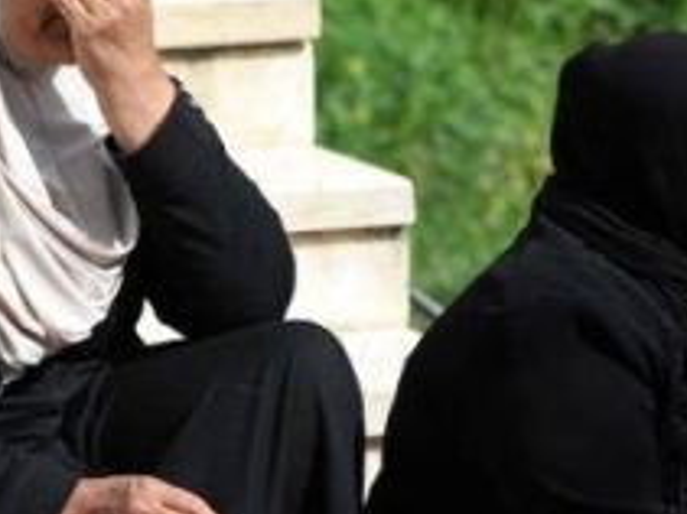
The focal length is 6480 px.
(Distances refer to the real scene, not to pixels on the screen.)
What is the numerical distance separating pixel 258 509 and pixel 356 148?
5936 millimetres

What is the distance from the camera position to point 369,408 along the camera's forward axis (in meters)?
9.29

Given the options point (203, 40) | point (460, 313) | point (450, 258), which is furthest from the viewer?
point (450, 258)

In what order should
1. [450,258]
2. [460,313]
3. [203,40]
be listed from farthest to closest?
[450,258] → [203,40] → [460,313]

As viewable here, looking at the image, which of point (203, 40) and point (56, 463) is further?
point (203, 40)

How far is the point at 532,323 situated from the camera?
22.9ft

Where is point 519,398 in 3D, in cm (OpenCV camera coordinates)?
(19, 15, 694)

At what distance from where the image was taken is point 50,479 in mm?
7062

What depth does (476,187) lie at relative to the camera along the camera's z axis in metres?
13.3

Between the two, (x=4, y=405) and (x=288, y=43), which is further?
(x=288, y=43)

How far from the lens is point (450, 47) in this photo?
1406 centimetres

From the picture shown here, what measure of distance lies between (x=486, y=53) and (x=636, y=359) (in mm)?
7256

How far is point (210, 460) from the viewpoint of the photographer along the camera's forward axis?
7271 millimetres

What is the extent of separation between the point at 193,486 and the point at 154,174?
369 millimetres

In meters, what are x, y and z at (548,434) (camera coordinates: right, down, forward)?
(0.22, 0.19, 6.92)

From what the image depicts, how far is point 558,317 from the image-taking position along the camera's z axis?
22.9ft

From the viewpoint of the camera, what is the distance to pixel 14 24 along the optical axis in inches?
287

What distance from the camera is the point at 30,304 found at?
7.30m

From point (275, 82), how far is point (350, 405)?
113 inches

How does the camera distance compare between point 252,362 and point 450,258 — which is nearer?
point 252,362

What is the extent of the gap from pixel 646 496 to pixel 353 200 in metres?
2.64

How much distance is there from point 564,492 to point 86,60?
2.57ft

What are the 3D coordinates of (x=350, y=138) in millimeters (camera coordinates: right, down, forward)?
(13, -242, 13213)
